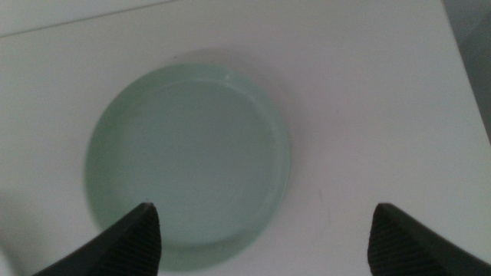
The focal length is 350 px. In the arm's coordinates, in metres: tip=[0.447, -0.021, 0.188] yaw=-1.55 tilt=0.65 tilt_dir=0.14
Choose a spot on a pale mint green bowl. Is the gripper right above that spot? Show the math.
Pale mint green bowl: pixel (188, 165)
Going straight down, the gripper lands at: (272, 241)
Error right in the image ~ -0.076 m
Error up in the image ~ 0.066 m
Image right, in the arm's axes = (cos(yaw), sin(yaw)) = (cos(-1.55), sin(-1.55)) = (0.021, -1.000)
Image up, in the arm's axes = (-sin(yaw), cos(yaw)) = (1.000, 0.021)
Move = error right * image right + error up * image up = -0.076 * (0.021, -1.000) + 0.066 * (1.000, 0.021) = (0.064, 0.077) m
Goal = tip + move = (0.447, -0.021) + (0.064, 0.077) = (0.511, 0.056) m
Length of the move = sqrt(0.064**2 + 0.077**2) = 0.100 m
Lined up (within 0.02 m)? 0.100 >= 0.02, so no
